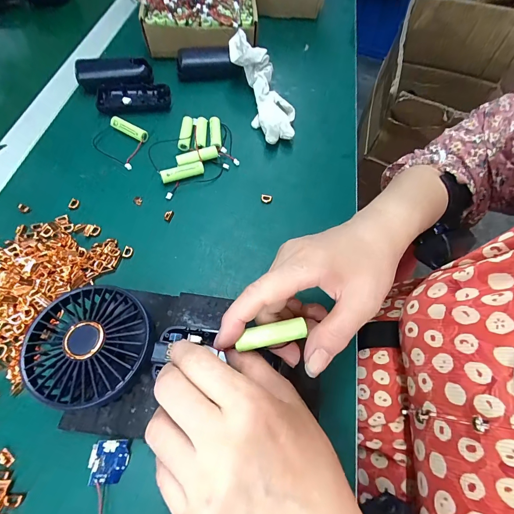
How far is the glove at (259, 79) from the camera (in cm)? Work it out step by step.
Opposite edges: (239, 29), (276, 143)
Real size ≈ 16.1 cm
Size in the image = sqrt((276 - 239)^2 + (143 - 29)^2) = 120 px
Focal length ≈ 300 px
Depth = focal length * real size / size in the image = 300 * 16.1 / 120 = 40.2 cm
